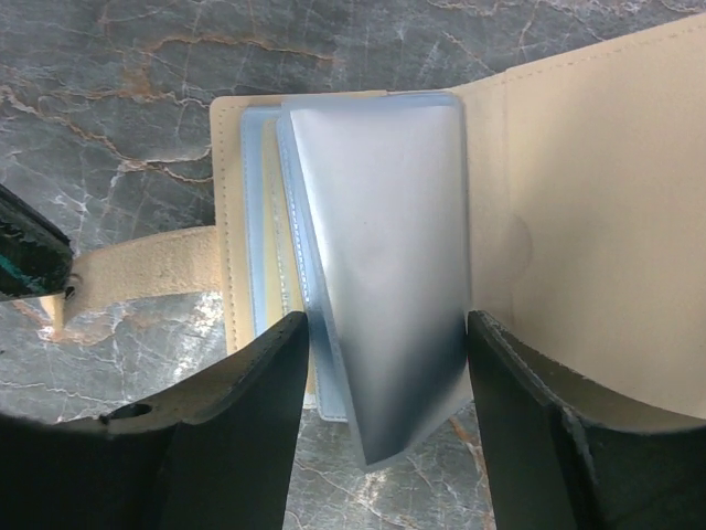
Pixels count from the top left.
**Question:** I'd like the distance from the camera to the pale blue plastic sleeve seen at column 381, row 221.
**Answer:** Approximately 13.2 centimeters

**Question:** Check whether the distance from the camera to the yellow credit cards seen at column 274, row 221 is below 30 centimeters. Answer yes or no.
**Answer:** Yes

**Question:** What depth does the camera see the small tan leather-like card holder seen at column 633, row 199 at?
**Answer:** Approximately 13.9 centimeters

